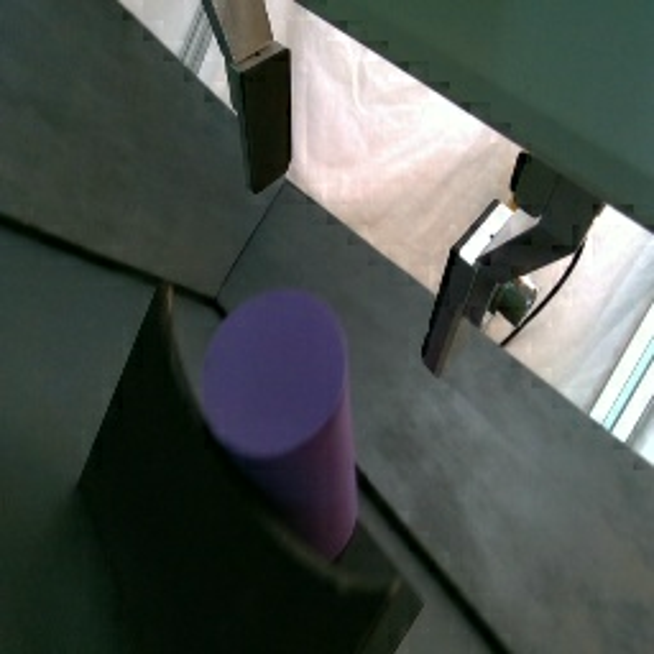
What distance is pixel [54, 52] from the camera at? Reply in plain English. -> Relative to the camera, pixel [54, 52] sits at a depth of 33.3 cm.
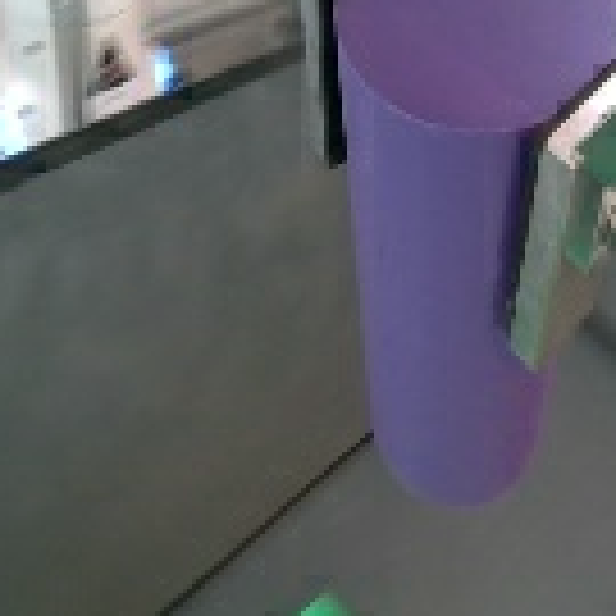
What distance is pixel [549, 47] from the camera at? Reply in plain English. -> Relative to the camera, pixel [549, 47] sits at a depth of 11.8 cm.
